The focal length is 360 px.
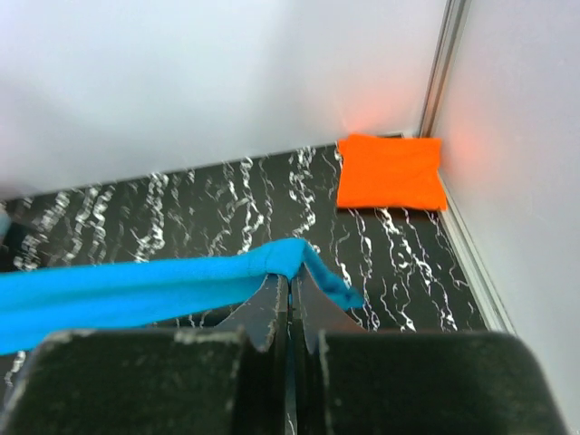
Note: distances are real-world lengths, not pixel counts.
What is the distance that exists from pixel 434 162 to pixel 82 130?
0.738 meters

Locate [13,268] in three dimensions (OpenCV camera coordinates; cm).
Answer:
(-59.7, 10.0, 74.6)

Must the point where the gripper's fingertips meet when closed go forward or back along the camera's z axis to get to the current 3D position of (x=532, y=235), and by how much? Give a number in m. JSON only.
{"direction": "forward", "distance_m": 0.343}

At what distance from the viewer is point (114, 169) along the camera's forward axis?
831 mm

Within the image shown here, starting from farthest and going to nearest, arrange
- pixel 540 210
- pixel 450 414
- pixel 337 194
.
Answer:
1. pixel 337 194
2. pixel 540 210
3. pixel 450 414

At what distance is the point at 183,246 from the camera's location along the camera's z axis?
2.391ft

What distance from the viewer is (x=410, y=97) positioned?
76.2 centimetres

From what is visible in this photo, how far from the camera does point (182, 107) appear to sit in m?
0.714

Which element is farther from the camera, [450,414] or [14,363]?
[14,363]

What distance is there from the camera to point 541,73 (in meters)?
0.437

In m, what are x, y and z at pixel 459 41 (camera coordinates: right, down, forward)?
(0.293, -0.320, 0.623)

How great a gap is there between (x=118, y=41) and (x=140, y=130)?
196 millimetres

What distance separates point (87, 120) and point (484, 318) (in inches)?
32.64

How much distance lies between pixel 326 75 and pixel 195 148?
0.333 m

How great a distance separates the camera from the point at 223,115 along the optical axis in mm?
744

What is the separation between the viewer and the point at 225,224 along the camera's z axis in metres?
0.750

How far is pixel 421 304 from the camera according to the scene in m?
0.608

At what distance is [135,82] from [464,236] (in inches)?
26.93

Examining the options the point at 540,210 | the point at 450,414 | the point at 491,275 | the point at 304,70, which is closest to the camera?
the point at 450,414

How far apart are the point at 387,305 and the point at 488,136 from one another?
32.6 cm

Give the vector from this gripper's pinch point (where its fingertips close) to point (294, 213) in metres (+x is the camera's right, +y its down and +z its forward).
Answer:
(0.003, -0.036, 0.596)

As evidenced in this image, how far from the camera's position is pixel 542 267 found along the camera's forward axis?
0.479 meters

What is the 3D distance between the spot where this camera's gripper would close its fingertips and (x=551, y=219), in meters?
0.451

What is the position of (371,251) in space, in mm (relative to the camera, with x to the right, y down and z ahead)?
(147, 57, 676)

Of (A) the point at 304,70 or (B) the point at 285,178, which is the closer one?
(A) the point at 304,70

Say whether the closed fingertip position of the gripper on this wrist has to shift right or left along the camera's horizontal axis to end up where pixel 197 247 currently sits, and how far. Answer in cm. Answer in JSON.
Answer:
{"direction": "left", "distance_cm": 19.6}
